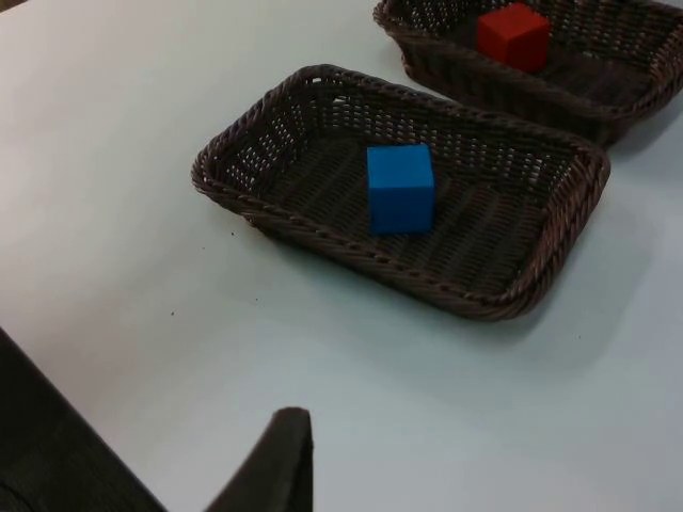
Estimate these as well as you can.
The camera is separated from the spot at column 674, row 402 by 43 cm.
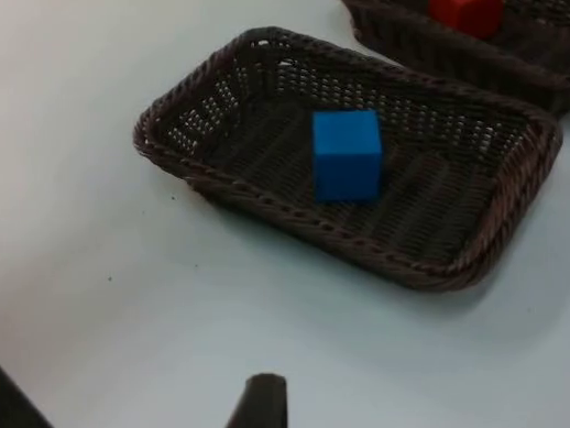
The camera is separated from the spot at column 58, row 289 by 50 cm.
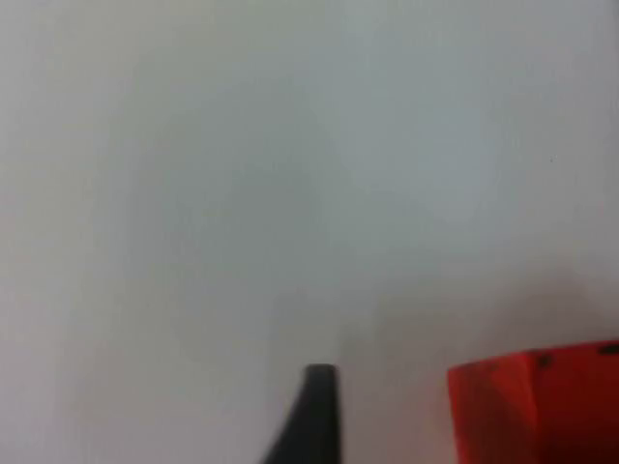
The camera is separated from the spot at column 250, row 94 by 16 cm.
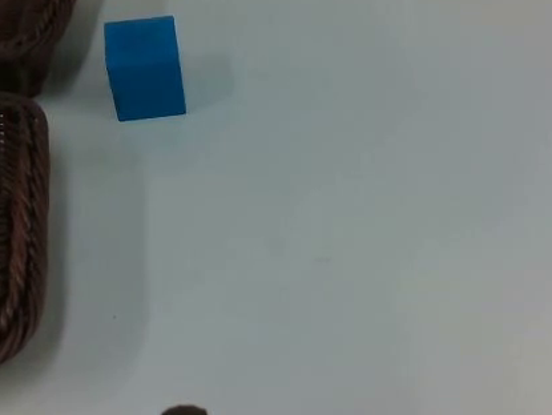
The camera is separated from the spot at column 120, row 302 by 47 cm.
